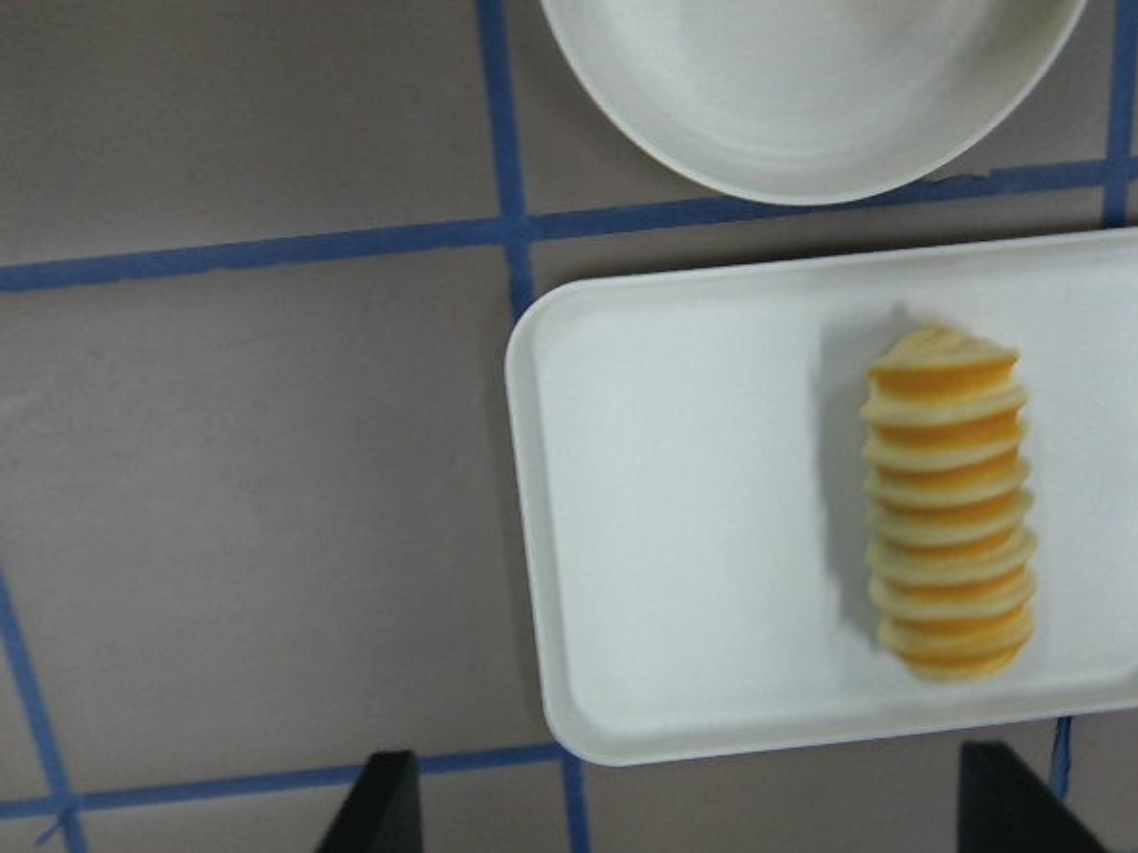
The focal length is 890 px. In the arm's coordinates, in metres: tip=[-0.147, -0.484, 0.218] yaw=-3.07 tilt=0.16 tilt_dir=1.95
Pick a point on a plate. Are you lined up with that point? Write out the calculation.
Plate: at (790, 94)
Spot straight below the gripper: (619, 446)
Gap right in the picture ≈ 0.066 m
Gap up in the picture ≈ 0.136 m
Picture right, in the arm's axes = (cos(yaw), sin(yaw)) = (cos(-3.07), sin(-3.07)) = (-0.997, -0.072)
Picture up, in the arm's axes = (-sin(yaw), cos(yaw)) = (0.072, -0.997)
Move = gap right · picture right + gap up · picture up = 0.066 · (-0.997, -0.072) + 0.136 · (0.072, -0.997) = (-0.056, -0.140) m
Goal = tip + move = (-0.147, -0.484) + (-0.056, -0.140) = (-0.203, -0.624) m
Length of the move = √((-0.056)² + (-0.140)²) = 0.151 m
Lined up (within 0.02 m)? 0.151 ≥ 0.02, so no
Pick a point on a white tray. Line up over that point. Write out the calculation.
White tray: at (686, 426)
Spot straight below the gripper: (619, 446)
Gap right in the picture ≈ 0.029 m
Gap up in the picture ≈ 0.007 m
Picture right, in the arm's axes = (cos(yaw), sin(yaw)) = (cos(-3.07), sin(-3.07)) = (-0.997, -0.072)
Picture up, in the arm's axes = (-sin(yaw), cos(yaw)) = (0.072, -0.997)
Move = gap right · picture right + gap up · picture up = 0.029 · (-0.997, -0.072) + 0.007 · (0.072, -0.997) = (-0.028, -0.009) m
Goal = tip + move = (-0.147, -0.484) + (-0.028, -0.009) = (-0.175, -0.493) m
Length of the move = √((-0.028)² + (-0.009)²) = 0.029 m
Lined up before the move (within 0.02 m)? 0.029 ≥ 0.02, so no
